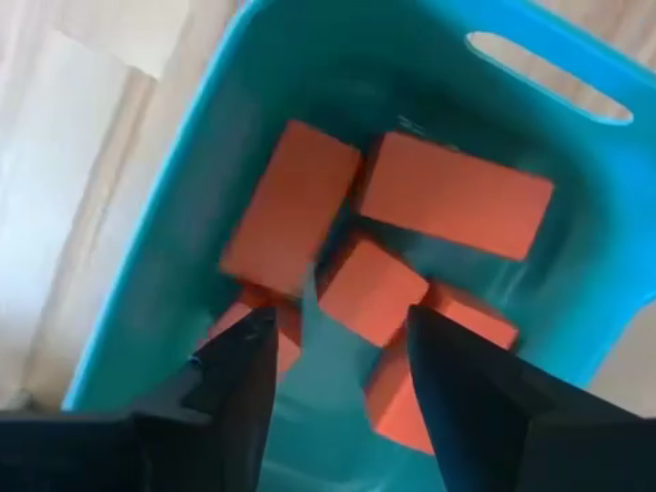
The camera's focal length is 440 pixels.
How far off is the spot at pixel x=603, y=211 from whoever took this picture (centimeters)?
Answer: 16.1
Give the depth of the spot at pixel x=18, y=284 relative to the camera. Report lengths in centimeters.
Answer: 18.3
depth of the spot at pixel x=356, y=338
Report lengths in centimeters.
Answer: 19.5
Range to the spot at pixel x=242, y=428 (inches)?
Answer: 2.7
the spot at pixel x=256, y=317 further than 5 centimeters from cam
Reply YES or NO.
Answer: YES.
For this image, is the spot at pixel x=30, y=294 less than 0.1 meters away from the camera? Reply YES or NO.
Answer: NO.
